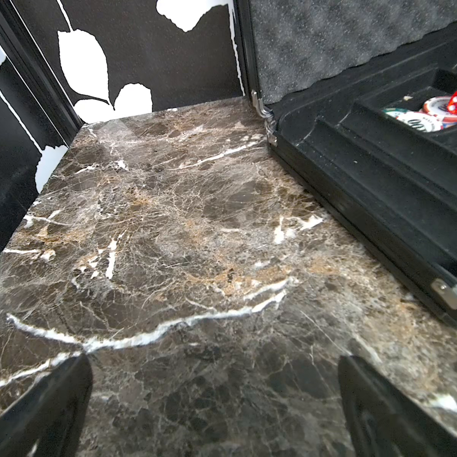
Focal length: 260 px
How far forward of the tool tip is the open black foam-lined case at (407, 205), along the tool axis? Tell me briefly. Looks like 107 millimetres.
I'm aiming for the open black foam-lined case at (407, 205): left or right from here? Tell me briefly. Easy: right.
